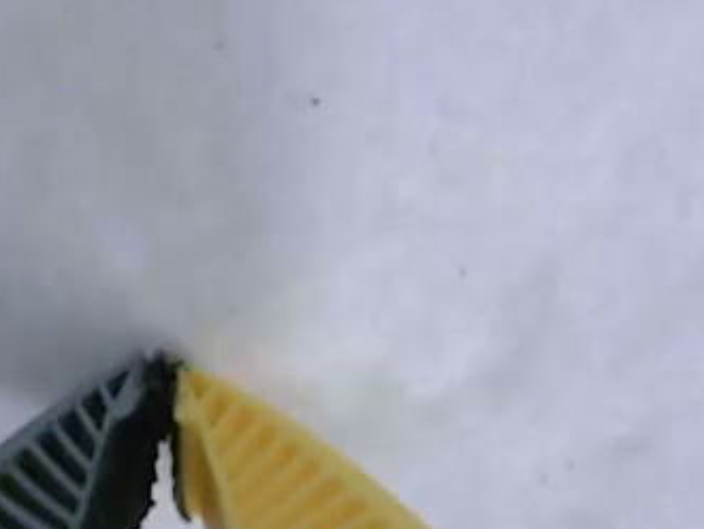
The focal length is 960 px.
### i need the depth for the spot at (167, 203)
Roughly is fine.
Roughly 14 cm

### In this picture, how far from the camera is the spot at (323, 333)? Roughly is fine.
Roughly 15 cm

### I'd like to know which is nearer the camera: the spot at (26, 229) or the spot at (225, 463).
The spot at (225, 463)

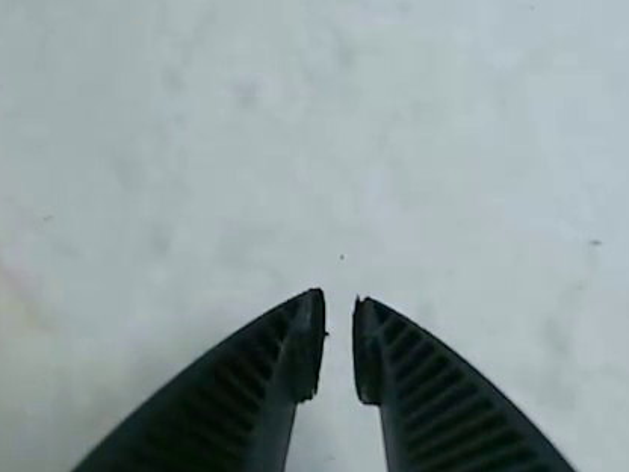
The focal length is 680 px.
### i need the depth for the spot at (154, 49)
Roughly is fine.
Roughly 21 cm

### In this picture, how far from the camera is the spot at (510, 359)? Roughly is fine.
Roughly 16 cm

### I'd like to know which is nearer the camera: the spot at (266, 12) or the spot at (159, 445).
The spot at (159, 445)

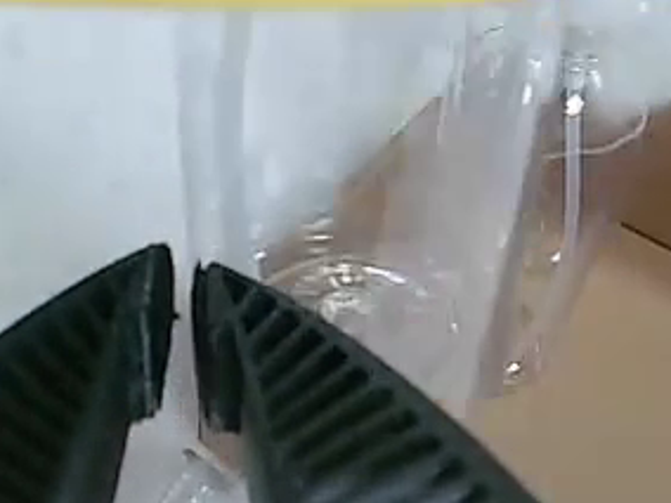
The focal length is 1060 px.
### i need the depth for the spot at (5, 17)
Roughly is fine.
Roughly 39 cm

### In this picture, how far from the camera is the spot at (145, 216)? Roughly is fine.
Roughly 33 cm

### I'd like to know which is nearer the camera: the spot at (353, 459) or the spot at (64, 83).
The spot at (353, 459)

